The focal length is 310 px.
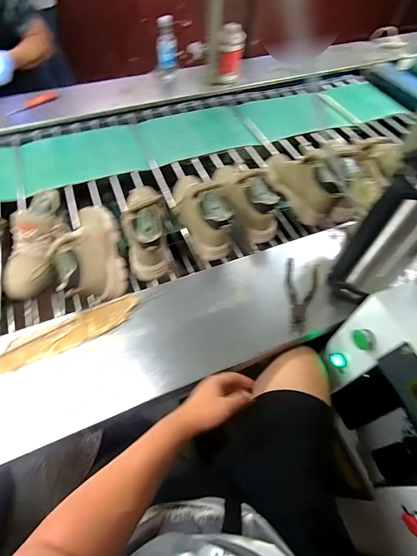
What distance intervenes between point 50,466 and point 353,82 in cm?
219.4

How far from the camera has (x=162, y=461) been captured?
0.421m

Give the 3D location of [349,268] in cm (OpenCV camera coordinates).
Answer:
(30.3, -2.0, 66.2)

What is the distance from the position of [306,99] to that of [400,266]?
1.052 meters

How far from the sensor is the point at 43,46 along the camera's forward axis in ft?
4.854

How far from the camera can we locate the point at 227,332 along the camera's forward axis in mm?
666

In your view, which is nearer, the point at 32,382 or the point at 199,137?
the point at 32,382

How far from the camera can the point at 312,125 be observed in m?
1.255

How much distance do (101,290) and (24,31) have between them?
1.432 metres

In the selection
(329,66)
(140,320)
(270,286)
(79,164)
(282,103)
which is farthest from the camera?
(329,66)

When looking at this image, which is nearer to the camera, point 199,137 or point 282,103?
point 199,137

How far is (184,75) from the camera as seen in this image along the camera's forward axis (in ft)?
4.616

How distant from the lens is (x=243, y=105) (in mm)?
1289

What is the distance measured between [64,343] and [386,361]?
623 millimetres

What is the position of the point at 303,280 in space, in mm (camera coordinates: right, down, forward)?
(230, 5, 743)

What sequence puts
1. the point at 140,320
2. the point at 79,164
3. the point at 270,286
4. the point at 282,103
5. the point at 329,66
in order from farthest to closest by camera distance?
the point at 329,66
the point at 282,103
the point at 79,164
the point at 270,286
the point at 140,320

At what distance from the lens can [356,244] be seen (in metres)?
0.623

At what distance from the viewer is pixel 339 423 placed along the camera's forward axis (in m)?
0.814

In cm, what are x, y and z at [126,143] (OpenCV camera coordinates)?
(-31.2, -51.4, 114.6)

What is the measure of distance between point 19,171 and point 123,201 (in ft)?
1.439

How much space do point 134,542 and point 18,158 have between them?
119.2cm

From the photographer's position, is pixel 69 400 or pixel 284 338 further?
pixel 284 338

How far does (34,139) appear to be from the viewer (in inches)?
45.20
